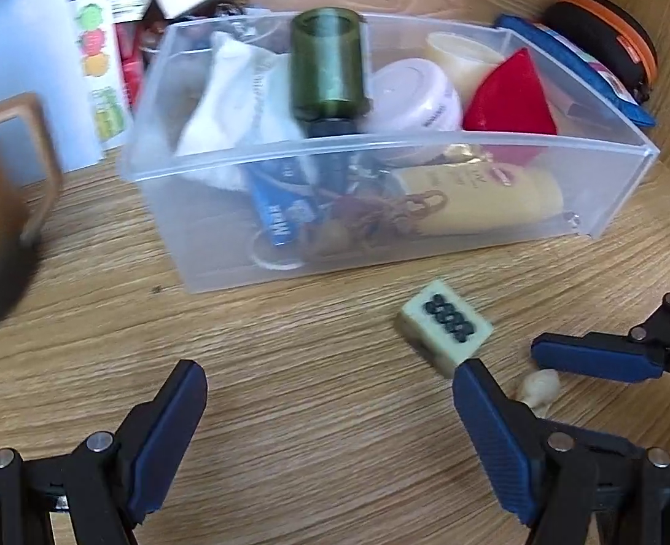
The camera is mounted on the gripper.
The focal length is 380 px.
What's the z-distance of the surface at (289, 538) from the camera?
4.1in
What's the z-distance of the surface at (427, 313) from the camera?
5.7in
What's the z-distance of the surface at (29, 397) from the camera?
4.6in
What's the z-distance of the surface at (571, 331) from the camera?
6.4in
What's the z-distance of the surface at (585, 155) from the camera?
5.5in
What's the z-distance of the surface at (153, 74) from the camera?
5.4in
